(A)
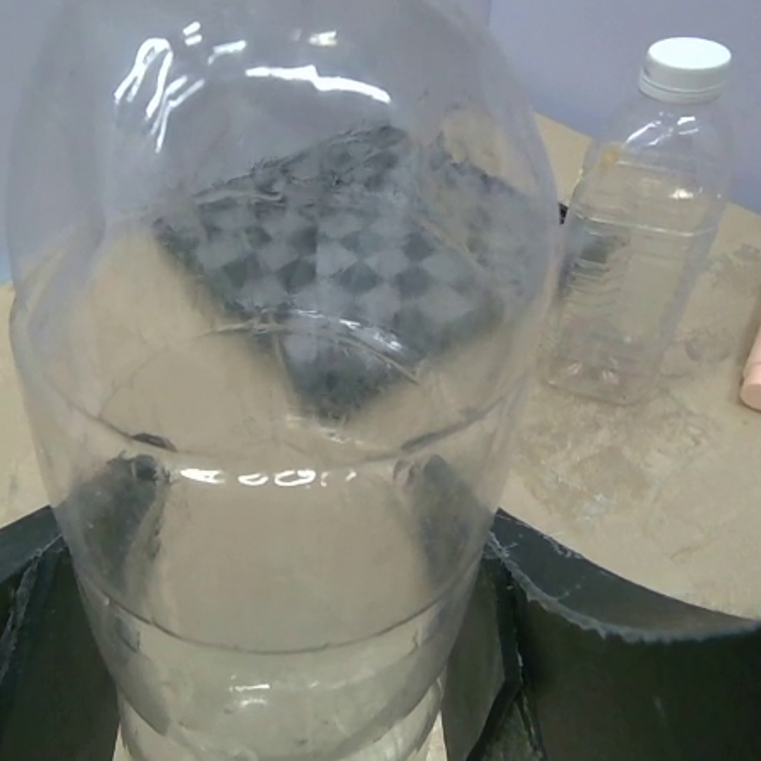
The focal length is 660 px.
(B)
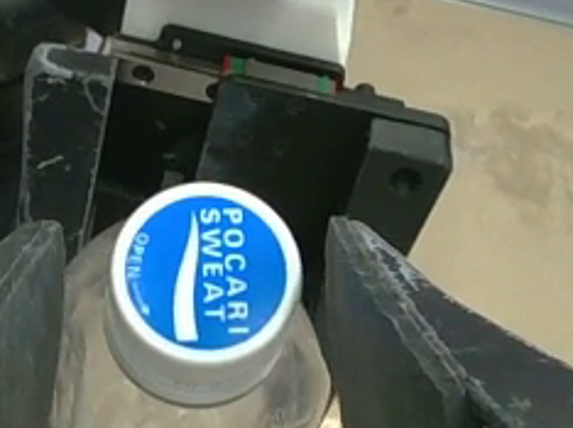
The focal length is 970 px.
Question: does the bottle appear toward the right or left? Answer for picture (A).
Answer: Right

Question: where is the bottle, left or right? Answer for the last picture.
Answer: Left

